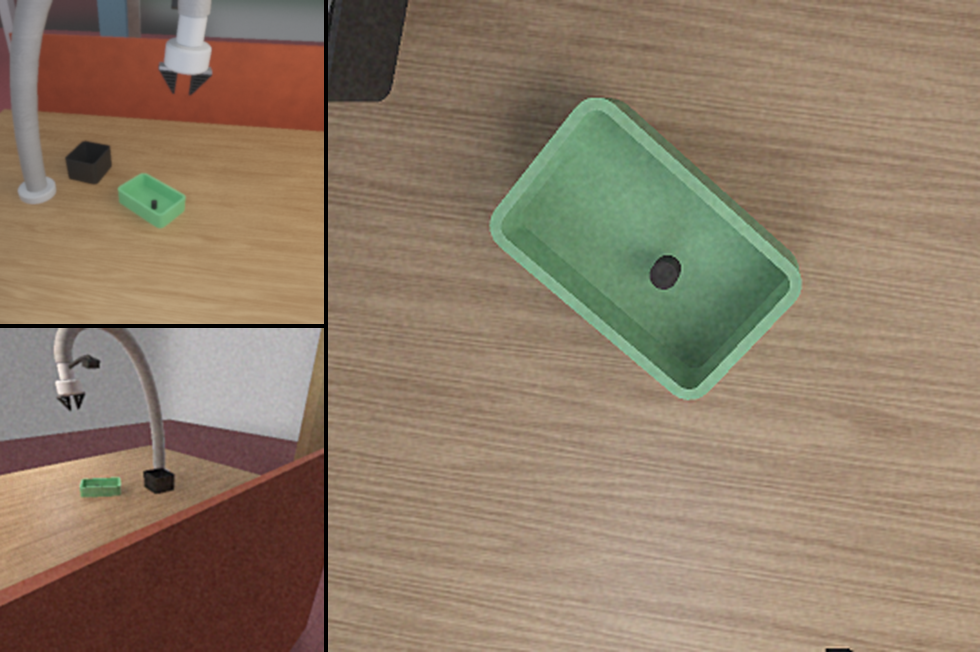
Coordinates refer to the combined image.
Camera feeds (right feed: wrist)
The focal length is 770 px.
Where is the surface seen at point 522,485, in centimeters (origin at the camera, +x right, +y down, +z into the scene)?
(-8.3, 10.1, 49.2)

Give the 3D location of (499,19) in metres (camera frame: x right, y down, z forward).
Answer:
(-0.082, -0.164, 0.417)

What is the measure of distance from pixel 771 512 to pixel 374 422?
0.254m

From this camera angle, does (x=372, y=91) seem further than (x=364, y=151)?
No

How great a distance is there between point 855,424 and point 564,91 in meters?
0.252

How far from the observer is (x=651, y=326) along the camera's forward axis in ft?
1.473

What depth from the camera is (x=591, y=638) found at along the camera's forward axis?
0.517 metres

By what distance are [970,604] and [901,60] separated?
12.96 inches

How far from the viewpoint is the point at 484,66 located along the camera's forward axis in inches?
16.73

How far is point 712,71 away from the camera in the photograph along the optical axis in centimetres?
40.9

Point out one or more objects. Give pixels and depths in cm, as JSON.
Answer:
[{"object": "tray", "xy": [626, 225], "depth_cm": 43.5}, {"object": "cap", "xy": [666, 272], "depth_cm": 41.8}]

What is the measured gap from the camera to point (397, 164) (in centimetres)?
44.7

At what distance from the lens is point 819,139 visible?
41.1 centimetres

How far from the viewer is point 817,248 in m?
0.426

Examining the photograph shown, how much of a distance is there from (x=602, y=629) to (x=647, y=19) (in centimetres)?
37.9

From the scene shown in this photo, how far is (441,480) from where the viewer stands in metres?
0.499
